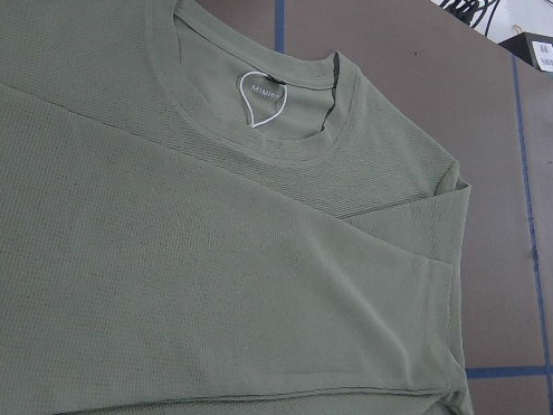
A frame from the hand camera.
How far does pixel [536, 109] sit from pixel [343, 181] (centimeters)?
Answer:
about 42.8 centimetres
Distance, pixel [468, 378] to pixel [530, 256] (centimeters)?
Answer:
about 20.1 centimetres
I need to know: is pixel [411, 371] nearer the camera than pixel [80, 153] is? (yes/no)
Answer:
no
